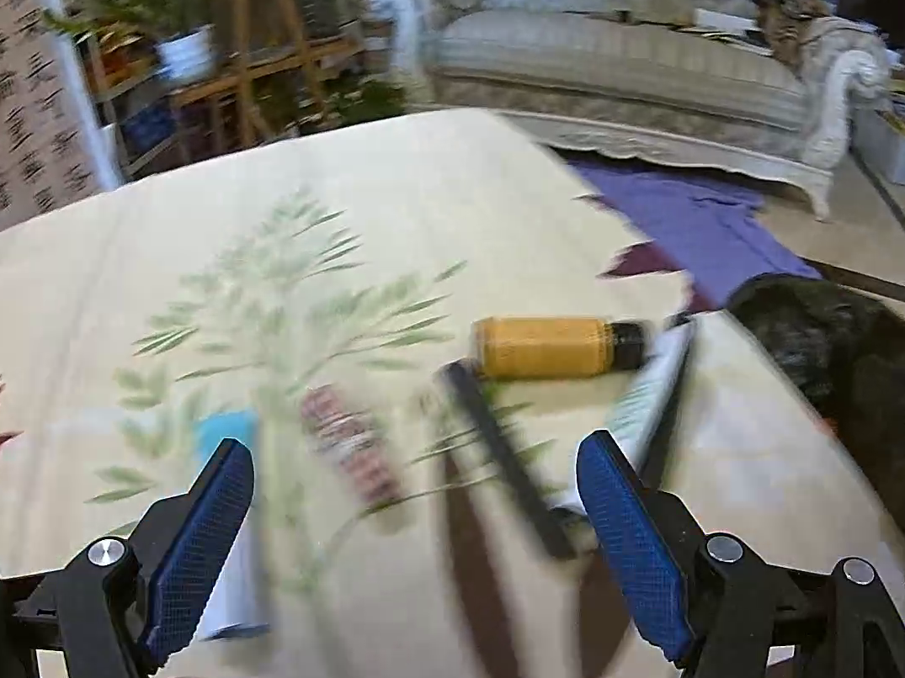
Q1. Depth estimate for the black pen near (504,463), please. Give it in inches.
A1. I'd estimate 6.9 in.

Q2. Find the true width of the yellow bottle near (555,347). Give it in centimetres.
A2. I'd estimate 2.6 cm.

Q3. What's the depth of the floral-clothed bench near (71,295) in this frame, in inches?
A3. It's 11.0 in away.

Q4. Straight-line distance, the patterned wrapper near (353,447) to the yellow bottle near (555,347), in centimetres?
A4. About 8.5 cm apart.

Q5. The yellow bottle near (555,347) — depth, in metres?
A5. Depth: 0.195 m.

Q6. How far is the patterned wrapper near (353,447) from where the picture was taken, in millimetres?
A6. 176 mm from the camera.

